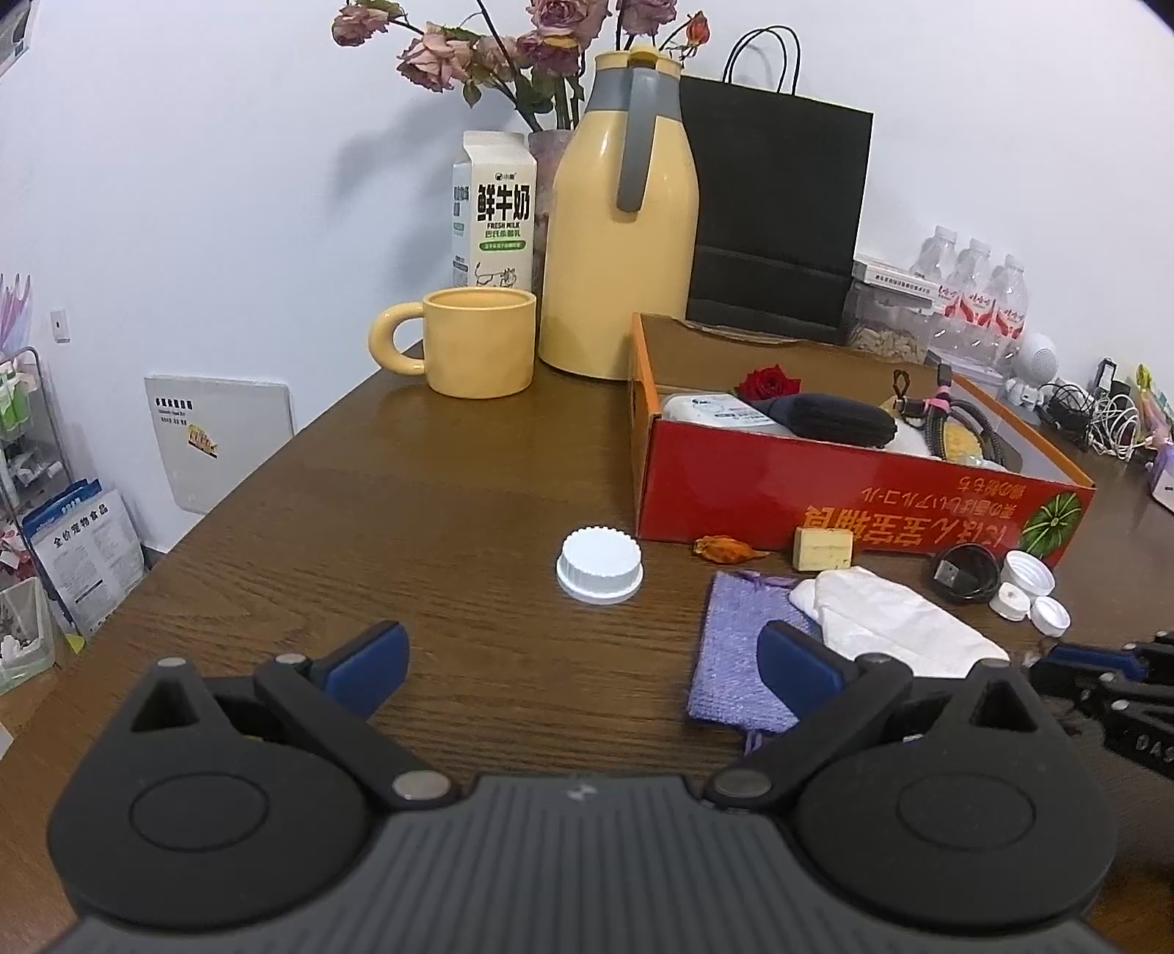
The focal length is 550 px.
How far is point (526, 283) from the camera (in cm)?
56.3
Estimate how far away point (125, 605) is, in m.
0.20
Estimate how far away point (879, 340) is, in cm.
55.2
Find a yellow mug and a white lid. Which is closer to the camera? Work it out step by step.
Yellow mug: pixel (478, 342), depth ≈ 41.3 cm
White lid: pixel (600, 566), depth ≈ 24.5 cm
Compare the depths: 24.5 < 41.3
Closer: white lid
